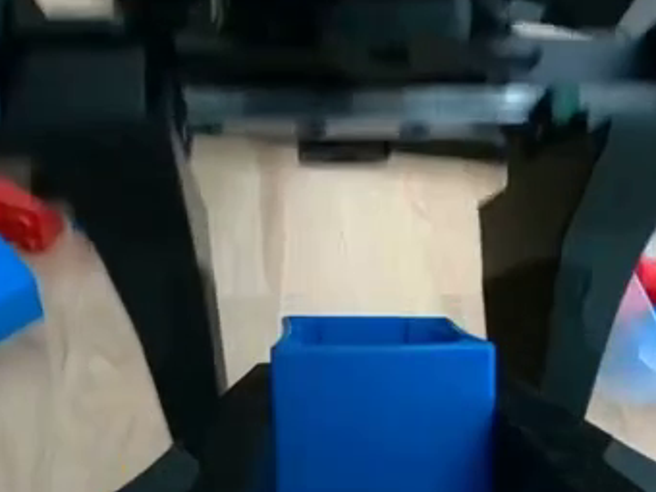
distance from the blue block at [381, 444] to the spot at pixel [454, 313]:
27.1 cm.
distance from the spot at pixel [622, 323] to the spot at pixel [164, 355]:
26.8 cm.
distance from the spot at pixel [0, 390] to the spot at pixel [70, 386]:
2.8 cm.
distance from the spot at pixel [599, 120] to the spot at pixel [64, 74]:
9.1 cm.
the blue block at [381, 444] camera range:
8.5 cm.
camera range to the spot at pixel [622, 323]:
31.0 cm.
